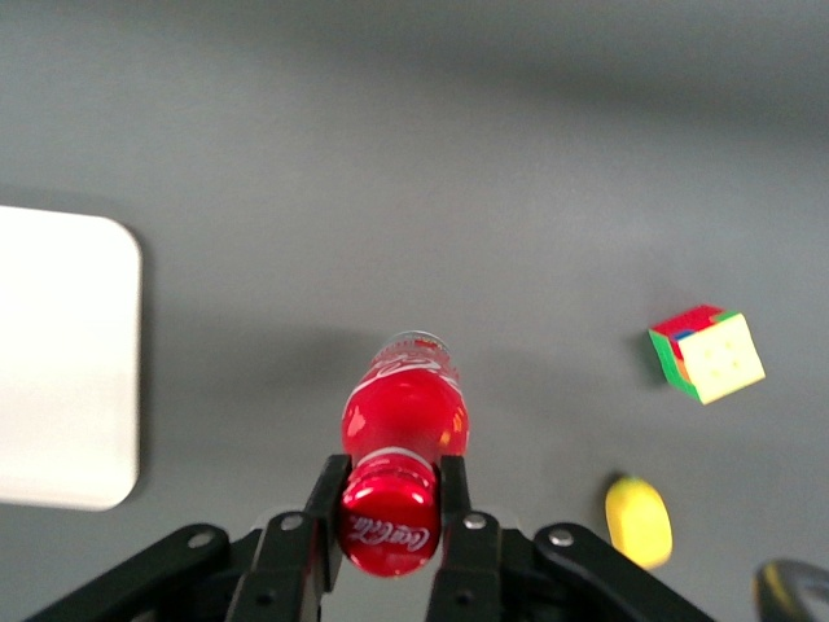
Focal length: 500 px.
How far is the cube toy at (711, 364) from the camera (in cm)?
39.7
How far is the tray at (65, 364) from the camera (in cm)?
43.4
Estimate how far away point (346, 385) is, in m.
0.426
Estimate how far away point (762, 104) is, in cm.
39.8
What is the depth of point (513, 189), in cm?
40.4
